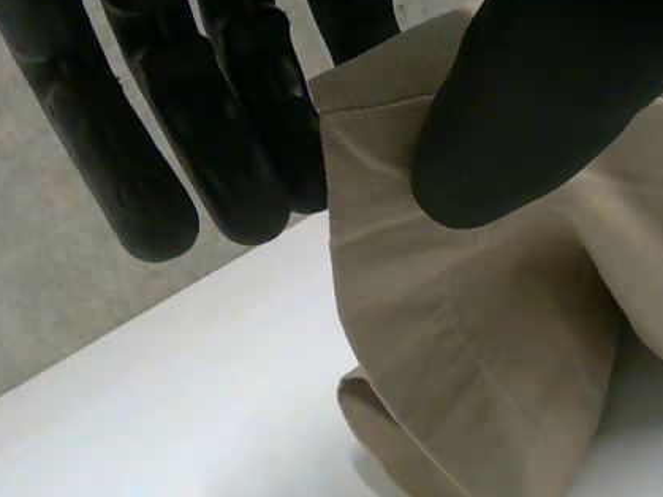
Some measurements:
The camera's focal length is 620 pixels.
- Which has the lower depth value, the surface at (135, 412) or the surface at (32, 222)? Tell me briefly.
- The surface at (135, 412), I think.
- Estimate the distance between the camera and the surface at (214, 445). Measure in metres. Tell me briefly.
- Roughly 0.348 m from the viewpoint.
- I'm trying to figure out if the surface at (314, 268) or the surface at (633, 494) is closer to the camera. Which? Answer in a sentence.
- The surface at (633, 494) is the nearer one.
- I'm wondering how far the surface at (214, 445) is from the surface at (633, 494). Measure in metres. Answer in a sentence.
- The distance is about 0.224 m.
- Can you tell how far the surface at (21, 491) is from the camera in metres? Tell me briefly.
- Close to 0.412 m.
